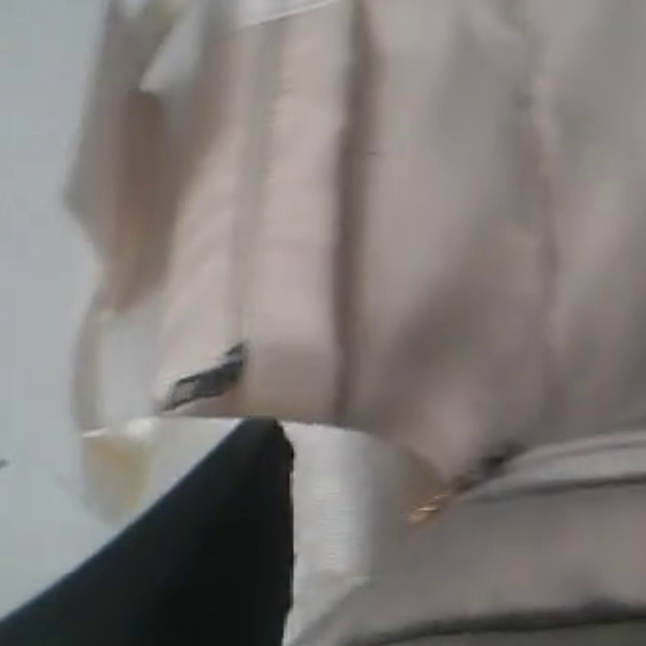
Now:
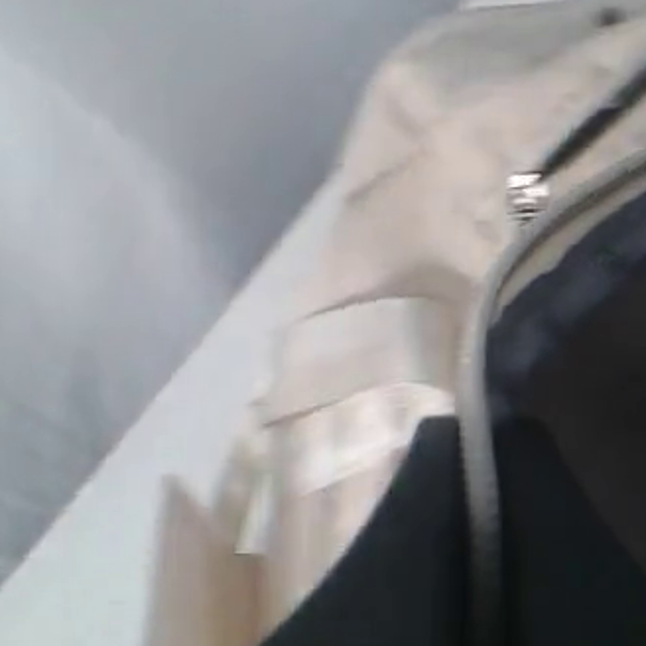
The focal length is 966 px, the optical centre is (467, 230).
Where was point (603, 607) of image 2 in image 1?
on the gripper
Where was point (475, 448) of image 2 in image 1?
on the gripper
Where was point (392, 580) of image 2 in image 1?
on the gripper
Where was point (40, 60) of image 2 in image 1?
out of view
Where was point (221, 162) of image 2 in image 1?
out of view
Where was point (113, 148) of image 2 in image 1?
out of view
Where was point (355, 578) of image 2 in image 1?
on the gripper
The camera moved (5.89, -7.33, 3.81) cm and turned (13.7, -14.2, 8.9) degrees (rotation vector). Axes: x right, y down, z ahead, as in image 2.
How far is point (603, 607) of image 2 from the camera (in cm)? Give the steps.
Match in image 1: it moves with the camera, so can't triangulate
Depth ≈ 7.7 cm
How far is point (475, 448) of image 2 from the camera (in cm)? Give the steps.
Match in image 1: it moves with the camera, so can't triangulate
Depth ≈ 10.6 cm
